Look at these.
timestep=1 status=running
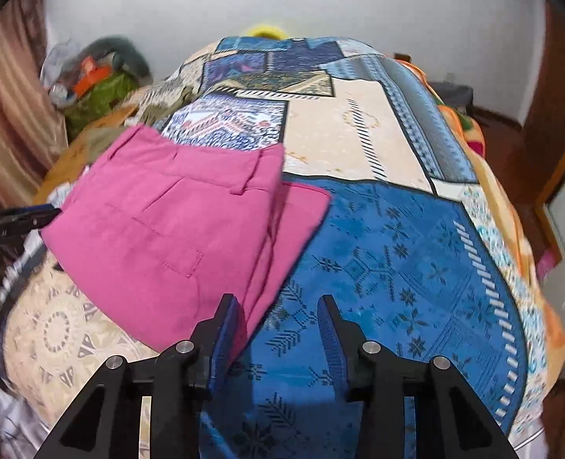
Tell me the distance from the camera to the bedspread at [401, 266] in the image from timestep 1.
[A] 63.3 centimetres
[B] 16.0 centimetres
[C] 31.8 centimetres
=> B
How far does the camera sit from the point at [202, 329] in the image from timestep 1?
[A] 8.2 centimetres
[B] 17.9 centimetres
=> A
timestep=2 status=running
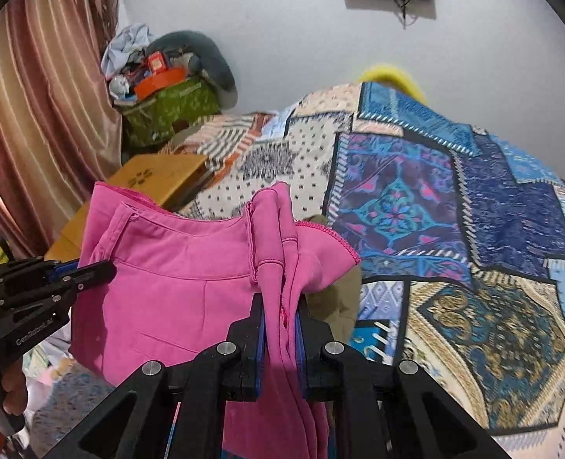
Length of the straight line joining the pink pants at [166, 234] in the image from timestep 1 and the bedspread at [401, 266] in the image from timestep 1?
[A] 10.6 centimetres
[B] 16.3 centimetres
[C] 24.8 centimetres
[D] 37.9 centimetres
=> B
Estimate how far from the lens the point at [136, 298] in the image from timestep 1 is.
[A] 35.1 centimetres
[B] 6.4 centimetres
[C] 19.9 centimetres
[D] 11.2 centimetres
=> D
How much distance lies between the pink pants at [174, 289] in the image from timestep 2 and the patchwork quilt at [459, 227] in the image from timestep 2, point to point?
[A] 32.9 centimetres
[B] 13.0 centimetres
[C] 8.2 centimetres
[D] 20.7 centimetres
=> A
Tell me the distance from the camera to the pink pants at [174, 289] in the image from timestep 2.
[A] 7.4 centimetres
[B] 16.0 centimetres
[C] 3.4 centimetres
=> B
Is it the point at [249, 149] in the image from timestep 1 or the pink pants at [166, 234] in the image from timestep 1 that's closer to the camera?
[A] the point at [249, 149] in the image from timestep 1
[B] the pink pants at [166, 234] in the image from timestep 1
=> B
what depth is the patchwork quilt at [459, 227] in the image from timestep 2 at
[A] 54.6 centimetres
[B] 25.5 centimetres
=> B
